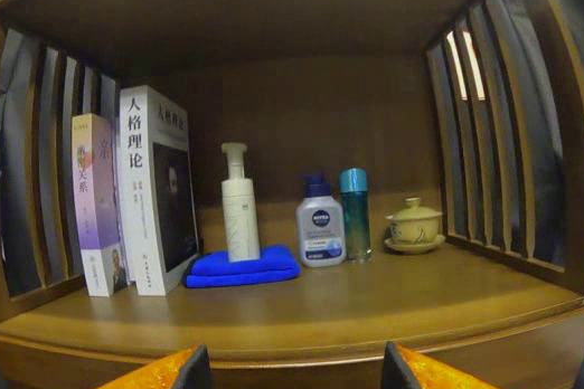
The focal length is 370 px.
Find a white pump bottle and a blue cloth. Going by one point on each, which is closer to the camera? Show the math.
White pump bottle: at (236, 188), depth ≈ 47.1 cm
Blue cloth: at (217, 272), depth ≈ 41.3 cm
Comparison: 41.3 < 47.1
Closer to the camera: blue cloth
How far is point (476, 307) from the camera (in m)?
0.271
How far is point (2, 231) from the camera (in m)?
0.646
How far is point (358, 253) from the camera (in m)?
0.490
